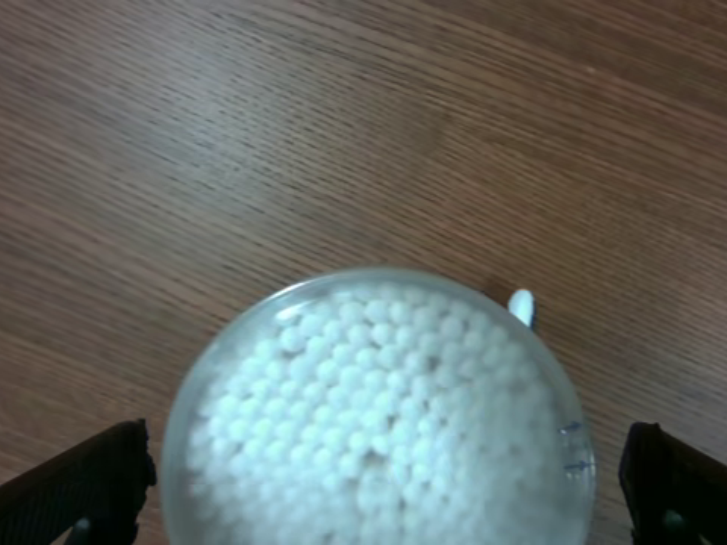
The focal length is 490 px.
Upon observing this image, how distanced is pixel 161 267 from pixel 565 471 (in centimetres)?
14.4

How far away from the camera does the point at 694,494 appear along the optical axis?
0.071m

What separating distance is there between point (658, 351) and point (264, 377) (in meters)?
0.144

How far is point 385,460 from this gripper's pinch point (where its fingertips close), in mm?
3

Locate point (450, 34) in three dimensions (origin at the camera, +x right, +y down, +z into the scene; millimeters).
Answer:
(30, -82, 167)

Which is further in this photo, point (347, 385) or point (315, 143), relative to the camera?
point (315, 143)

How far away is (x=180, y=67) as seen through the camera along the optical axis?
173 millimetres

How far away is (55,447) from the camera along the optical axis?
182mm

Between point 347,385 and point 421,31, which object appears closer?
point 347,385

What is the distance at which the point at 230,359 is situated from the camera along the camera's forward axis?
9.3 cm

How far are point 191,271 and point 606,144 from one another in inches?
5.96

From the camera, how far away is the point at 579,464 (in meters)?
0.091

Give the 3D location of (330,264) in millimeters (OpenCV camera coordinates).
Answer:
(-11, -3, 173)

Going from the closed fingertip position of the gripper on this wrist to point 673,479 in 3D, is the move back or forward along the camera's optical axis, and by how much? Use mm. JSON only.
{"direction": "back", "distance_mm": 19}

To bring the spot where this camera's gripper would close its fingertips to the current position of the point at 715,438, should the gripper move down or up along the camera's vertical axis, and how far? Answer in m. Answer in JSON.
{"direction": "down", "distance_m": 0.026}

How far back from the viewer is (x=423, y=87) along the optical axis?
0.168 m

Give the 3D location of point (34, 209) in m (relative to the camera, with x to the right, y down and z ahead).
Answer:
(-0.116, -0.022, 0.178)

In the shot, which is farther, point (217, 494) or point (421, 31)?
point (421, 31)

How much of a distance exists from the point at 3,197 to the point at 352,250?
0.124 m

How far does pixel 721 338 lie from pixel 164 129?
0.210m

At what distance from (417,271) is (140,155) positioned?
105 millimetres

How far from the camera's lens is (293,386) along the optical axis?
0.094 m

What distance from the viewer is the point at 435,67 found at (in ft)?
0.550

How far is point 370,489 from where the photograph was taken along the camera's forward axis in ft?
0.317

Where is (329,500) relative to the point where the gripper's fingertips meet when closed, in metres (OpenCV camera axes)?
(-0.011, 0.011, 0.002)
